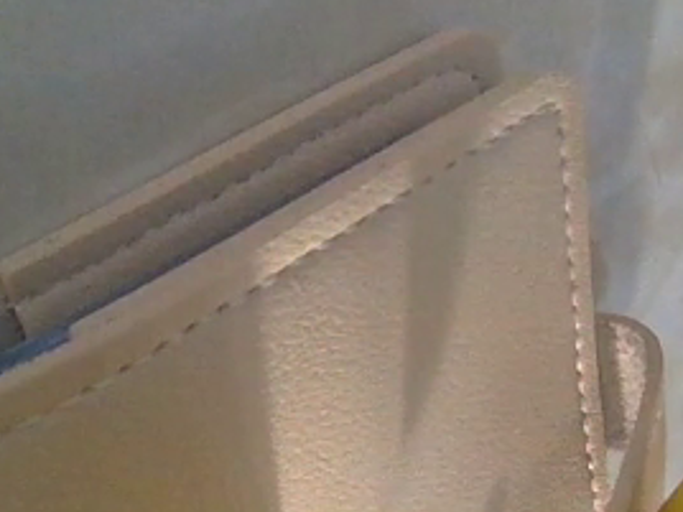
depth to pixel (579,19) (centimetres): 12.6
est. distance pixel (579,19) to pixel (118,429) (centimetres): 8.1
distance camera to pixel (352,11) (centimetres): 10.1
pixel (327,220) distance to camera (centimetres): 8.3
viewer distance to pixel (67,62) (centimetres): 8.1
